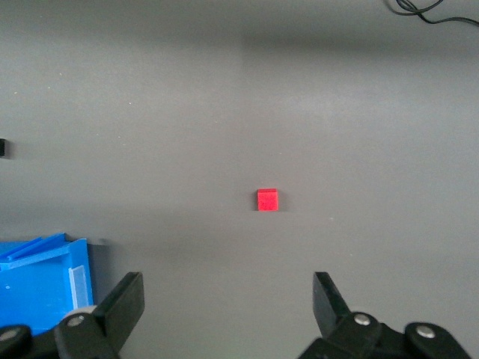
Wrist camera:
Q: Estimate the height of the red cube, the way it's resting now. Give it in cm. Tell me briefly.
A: The red cube stands 2.4 cm high.
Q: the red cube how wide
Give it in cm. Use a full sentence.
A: The real-world width of the red cube is close to 3.7 cm.
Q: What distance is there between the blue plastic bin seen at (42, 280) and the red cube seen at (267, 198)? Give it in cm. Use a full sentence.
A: The 3D distance between the blue plastic bin seen at (42, 280) and the red cube seen at (267, 198) comes to 51.8 cm.
